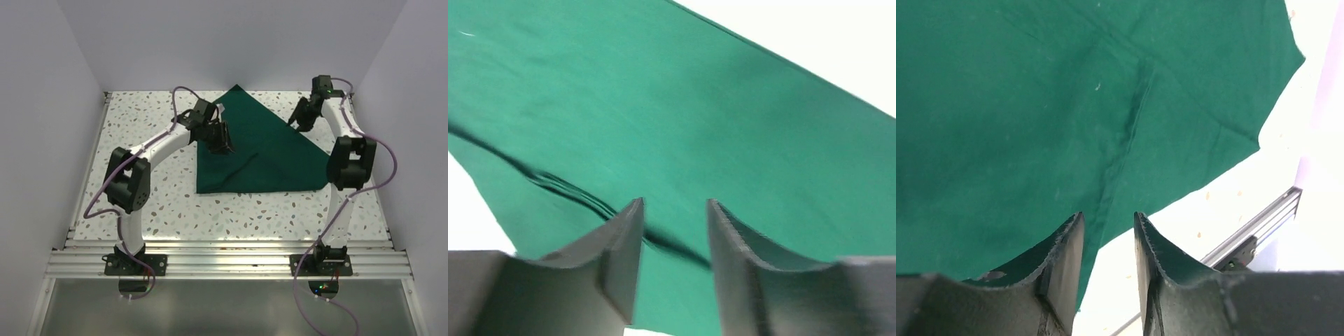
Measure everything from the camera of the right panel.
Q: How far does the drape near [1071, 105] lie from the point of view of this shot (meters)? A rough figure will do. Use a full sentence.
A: The drape near [1071, 105] appears at a camera distance of 0.23 m.
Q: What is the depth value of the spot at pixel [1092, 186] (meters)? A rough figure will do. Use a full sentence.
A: The spot at pixel [1092, 186] appears at a camera distance of 0.27 m.
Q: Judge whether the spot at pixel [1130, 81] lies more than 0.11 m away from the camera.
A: yes
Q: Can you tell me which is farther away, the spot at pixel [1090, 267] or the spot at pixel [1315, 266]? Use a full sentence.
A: Given the spot at pixel [1090, 267] and the spot at pixel [1315, 266], the farther one from the lens is the spot at pixel [1315, 266].
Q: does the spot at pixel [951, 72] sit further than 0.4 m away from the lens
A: no
